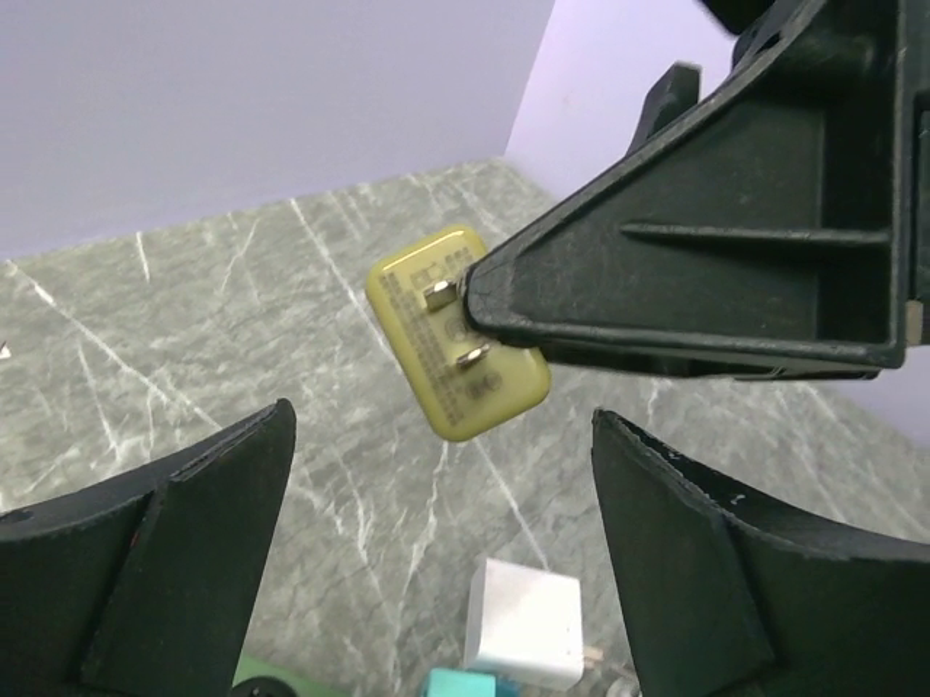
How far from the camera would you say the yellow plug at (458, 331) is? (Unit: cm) ~11.2 centimetres
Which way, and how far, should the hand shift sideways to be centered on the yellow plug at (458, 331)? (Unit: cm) 0.5 centimetres to the right
